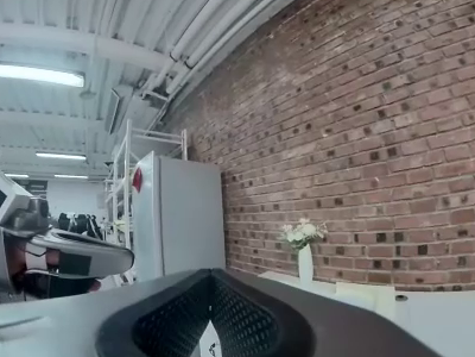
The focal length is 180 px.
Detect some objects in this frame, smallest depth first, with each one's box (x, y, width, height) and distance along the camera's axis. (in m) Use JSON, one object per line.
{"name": "white flower vase", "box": [298, 245, 16, 39], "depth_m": 0.818}
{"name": "white refrigerator", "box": [132, 152, 94, 130], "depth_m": 1.081}
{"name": "white metal shelving unit", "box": [104, 120, 84, 130], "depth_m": 1.701}

